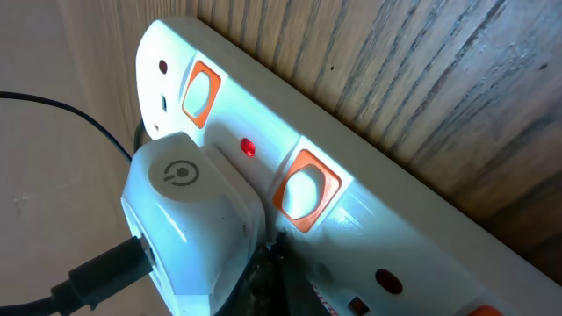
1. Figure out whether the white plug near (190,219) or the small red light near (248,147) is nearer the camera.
white plug
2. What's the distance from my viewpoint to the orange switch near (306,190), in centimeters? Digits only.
8.1
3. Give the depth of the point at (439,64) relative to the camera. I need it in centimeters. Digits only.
6.6
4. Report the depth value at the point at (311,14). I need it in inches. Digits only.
3.4
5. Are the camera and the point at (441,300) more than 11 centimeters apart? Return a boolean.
False
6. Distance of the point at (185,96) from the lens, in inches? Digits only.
4.3
